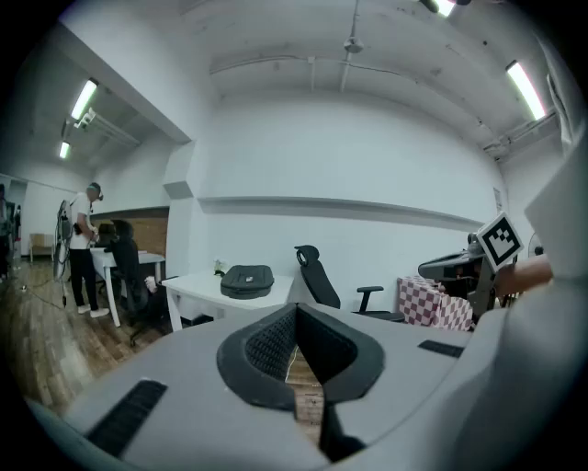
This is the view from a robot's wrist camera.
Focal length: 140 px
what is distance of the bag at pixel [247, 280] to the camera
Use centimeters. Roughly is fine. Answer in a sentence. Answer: In camera coordinates, the bag at pixel [247, 280] has a depth of 85 cm.
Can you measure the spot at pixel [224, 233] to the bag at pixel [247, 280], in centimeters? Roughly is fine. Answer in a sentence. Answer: Measured in 3D, the distance from the spot at pixel [224, 233] to the bag at pixel [247, 280] is 81 cm.
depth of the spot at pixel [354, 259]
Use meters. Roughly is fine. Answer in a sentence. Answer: The distance from the camera to the spot at pixel [354, 259] is 1.33 m.
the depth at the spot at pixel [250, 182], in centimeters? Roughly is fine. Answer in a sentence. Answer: Along the camera's viewing axis, the spot at pixel [250, 182] is 127 cm out.
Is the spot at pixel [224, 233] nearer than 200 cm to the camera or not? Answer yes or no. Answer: yes
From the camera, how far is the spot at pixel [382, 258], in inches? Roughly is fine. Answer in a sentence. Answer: Measured from the camera, the spot at pixel [382, 258] is 52 in away.
